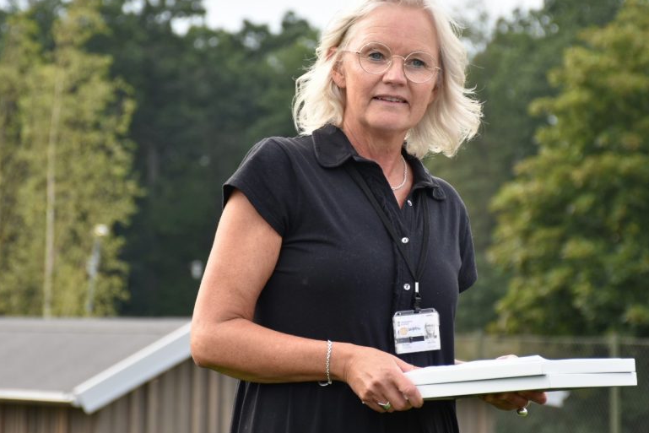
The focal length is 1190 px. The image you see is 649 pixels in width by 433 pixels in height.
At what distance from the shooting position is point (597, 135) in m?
22.8

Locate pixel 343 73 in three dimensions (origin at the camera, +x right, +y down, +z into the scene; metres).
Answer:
(0.04, -0.30, 2.53)

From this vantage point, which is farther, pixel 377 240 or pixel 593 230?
pixel 593 230

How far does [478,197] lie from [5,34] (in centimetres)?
1646

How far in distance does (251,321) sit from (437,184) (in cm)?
64

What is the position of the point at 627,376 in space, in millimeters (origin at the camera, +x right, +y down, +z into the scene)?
(552, 290, 2151)

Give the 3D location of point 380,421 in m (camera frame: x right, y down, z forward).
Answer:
(0.11, 0.40, 2.32)

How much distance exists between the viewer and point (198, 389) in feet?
33.2

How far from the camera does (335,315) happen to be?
2.30 meters

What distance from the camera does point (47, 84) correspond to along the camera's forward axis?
109 ft

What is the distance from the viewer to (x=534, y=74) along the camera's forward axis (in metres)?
38.2

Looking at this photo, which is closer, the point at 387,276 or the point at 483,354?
the point at 387,276

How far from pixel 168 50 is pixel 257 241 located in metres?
51.5

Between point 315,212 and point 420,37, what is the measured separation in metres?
0.45

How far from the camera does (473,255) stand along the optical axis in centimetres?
296

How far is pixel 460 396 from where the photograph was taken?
2.10 metres

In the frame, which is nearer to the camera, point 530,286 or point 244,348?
point 244,348

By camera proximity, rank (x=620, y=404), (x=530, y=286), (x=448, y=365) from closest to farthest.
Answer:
1. (x=448, y=365)
2. (x=620, y=404)
3. (x=530, y=286)

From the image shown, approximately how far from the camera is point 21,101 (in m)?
33.0

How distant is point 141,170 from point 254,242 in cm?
5107

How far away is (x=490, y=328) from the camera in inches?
973

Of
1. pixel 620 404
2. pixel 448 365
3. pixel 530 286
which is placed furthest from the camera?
pixel 530 286

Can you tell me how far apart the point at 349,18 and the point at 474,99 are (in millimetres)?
477
